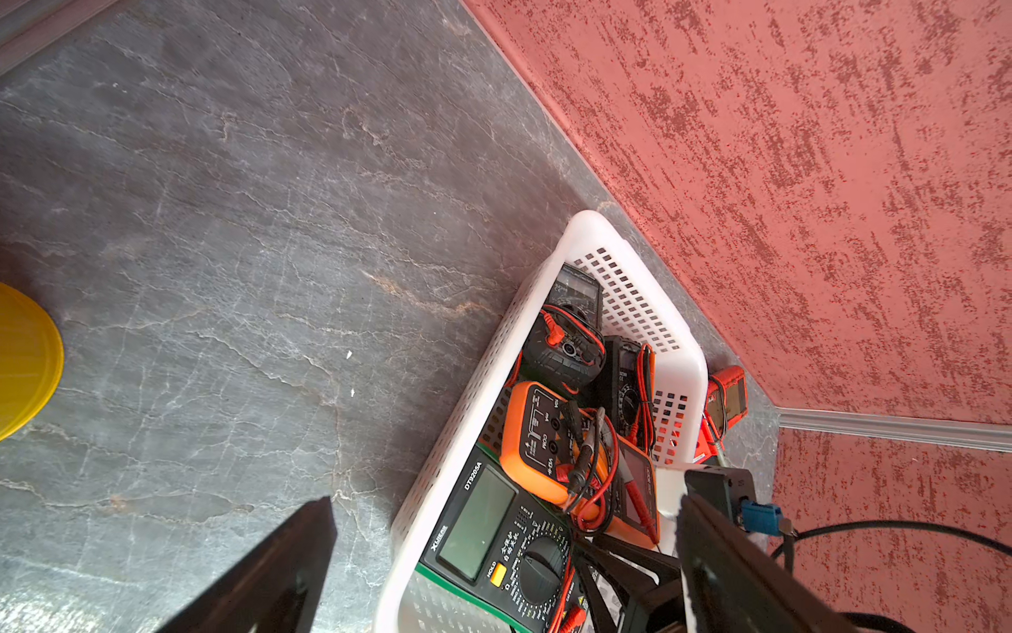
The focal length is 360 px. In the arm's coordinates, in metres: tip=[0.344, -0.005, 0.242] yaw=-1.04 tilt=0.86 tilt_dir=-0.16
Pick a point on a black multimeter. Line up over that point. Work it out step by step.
Black multimeter: pixel (497, 550)
Spot straight below the gripper: (328, 422)
Error right in the image ≈ 0.102 m
Error up in the image ≈ -0.084 m
Image right, in the arm's axes = (cos(yaw), sin(yaw)) = (cos(-1.04), sin(-1.04)) = (0.506, -0.862)
Image up, in the arm's axes = (-sin(yaw), cos(yaw)) = (0.862, 0.506)
Move = error right × image right + error up × image up = 0.102 × (0.506, -0.862) + (-0.084) × (0.862, 0.506) = (-0.021, -0.130) m
Target = tip + move = (0.344, -0.005) + (-0.021, -0.130) = (0.323, -0.135) m
Distance to move = √((-0.021)² + (-0.130)²) = 0.132 m
Already lined up (within 0.02 m)? 0.132 ≥ 0.02, so no
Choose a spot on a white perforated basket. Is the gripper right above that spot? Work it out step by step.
White perforated basket: pixel (641, 315)
Spot straight below the gripper: (328, 422)
Error right in the image ≈ 0.294 m
Error up in the image ≈ 0.094 m
Image right, in the arm's axes = (cos(yaw), sin(yaw)) = (cos(-1.04), sin(-1.04)) = (0.506, -0.862)
Image up, in the arm's axes = (-sin(yaw), cos(yaw)) = (0.862, 0.506)
Move = error right × image right + error up × image up = 0.294 × (0.506, -0.862) + 0.094 × (0.862, 0.506) = (0.230, -0.206) m
Target = tip + move = (0.344, -0.005) + (0.230, -0.206) = (0.574, -0.211) m
Distance to move = √(0.230² + (-0.206)²) = 0.309 m
Lined up (within 0.02 m)? 0.309 ≥ 0.02, so no
